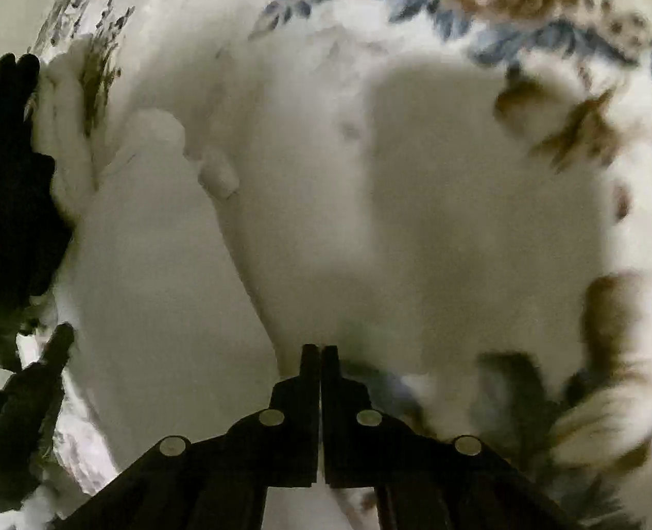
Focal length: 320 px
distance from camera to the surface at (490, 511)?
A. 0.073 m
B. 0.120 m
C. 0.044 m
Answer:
C.
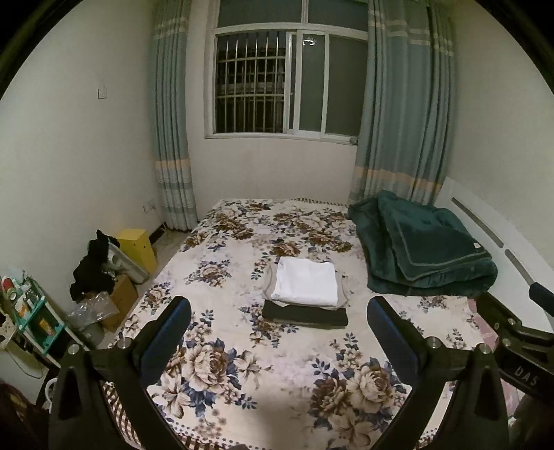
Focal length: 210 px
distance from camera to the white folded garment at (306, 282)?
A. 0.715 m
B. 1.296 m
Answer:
A.
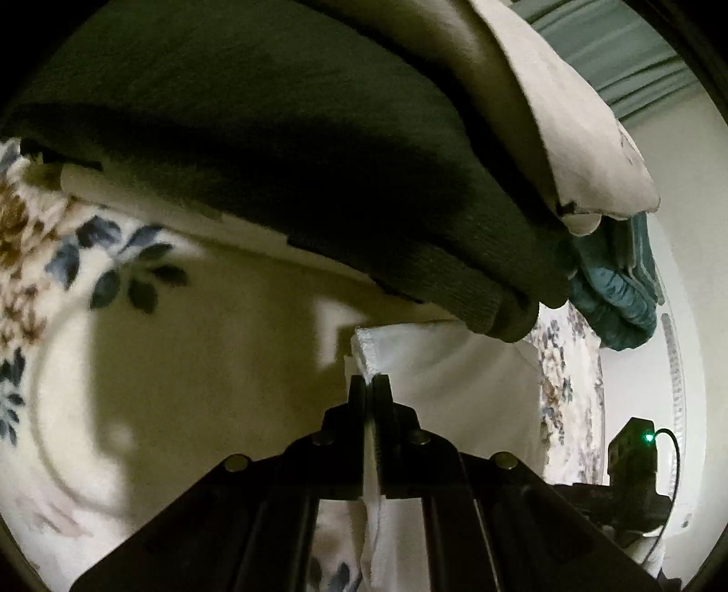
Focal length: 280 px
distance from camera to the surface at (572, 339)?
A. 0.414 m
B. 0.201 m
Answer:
A.
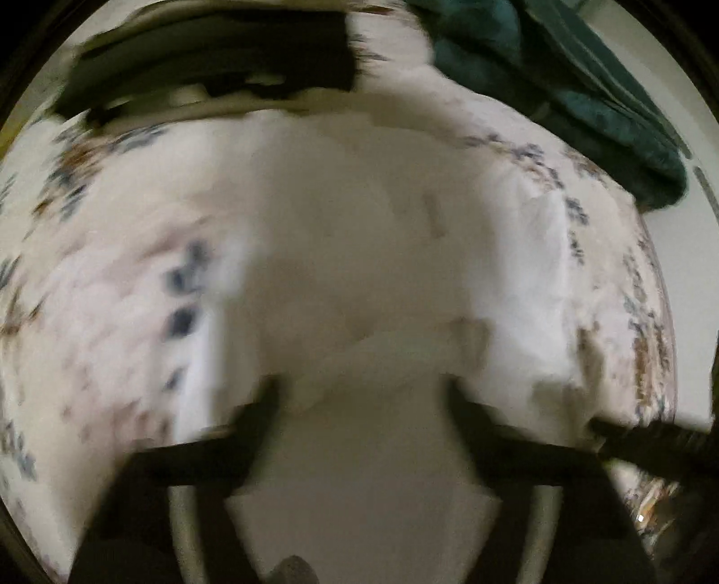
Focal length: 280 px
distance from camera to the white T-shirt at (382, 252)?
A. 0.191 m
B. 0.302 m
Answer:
A.
